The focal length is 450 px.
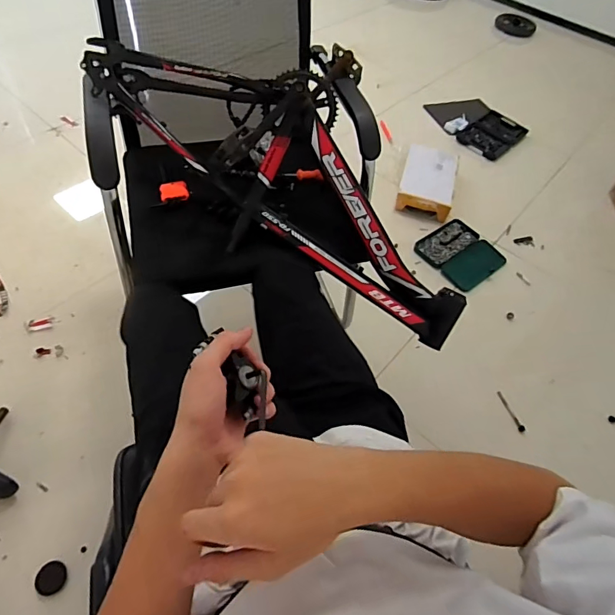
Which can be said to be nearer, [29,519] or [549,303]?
[29,519]

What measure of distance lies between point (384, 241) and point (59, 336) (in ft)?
2.984

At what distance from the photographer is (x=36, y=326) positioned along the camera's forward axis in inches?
47.74

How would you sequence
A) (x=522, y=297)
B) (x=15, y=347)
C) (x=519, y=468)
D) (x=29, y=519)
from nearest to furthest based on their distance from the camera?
(x=519, y=468)
(x=29, y=519)
(x=15, y=347)
(x=522, y=297)

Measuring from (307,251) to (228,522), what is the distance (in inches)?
24.50

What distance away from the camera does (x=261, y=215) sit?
86.6cm

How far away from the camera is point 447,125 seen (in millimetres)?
1961

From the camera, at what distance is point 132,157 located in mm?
1029

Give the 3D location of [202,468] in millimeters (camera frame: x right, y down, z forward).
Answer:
(-88, 133, 389)

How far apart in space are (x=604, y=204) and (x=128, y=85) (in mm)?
1695

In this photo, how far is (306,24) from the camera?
95.3 cm

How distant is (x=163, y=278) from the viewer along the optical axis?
0.802 meters

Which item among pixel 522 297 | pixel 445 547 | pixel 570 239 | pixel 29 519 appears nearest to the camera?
pixel 445 547

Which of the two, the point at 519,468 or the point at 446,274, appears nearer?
the point at 519,468

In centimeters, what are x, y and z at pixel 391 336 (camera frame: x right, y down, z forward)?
(22.4, 7.1, 120.8)

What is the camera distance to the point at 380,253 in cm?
87.6

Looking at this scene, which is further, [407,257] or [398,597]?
[407,257]

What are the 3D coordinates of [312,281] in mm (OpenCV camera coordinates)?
(10, -53, 827)

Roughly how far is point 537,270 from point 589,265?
0.659ft

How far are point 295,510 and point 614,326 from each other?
4.994 feet

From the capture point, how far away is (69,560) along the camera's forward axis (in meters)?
0.941

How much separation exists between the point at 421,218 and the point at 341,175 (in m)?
0.832

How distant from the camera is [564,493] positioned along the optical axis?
0.389 metres
